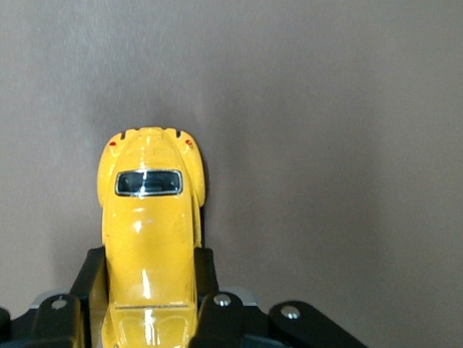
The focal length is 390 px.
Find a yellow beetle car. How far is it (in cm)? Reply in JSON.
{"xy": [150, 185], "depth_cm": 15.2}
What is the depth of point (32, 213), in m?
0.183
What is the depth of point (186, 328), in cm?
14.5
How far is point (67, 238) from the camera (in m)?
0.184
